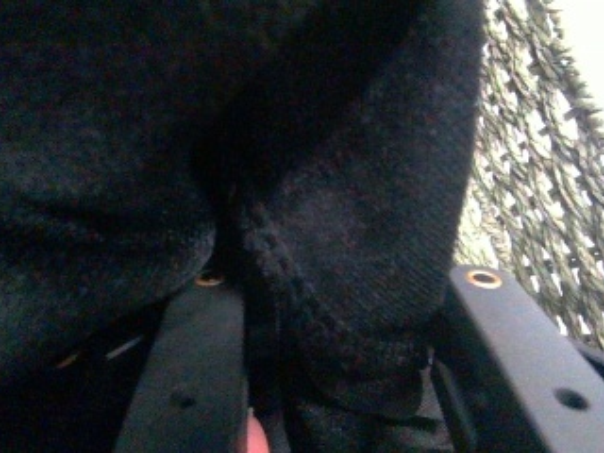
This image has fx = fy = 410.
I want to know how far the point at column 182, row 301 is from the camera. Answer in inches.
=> 2.9 inches
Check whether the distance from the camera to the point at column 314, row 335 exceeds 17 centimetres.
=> No
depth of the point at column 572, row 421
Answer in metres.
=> 0.049 metres
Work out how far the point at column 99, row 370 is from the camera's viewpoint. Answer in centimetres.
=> 6.5 centimetres
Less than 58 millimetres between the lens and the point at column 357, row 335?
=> No
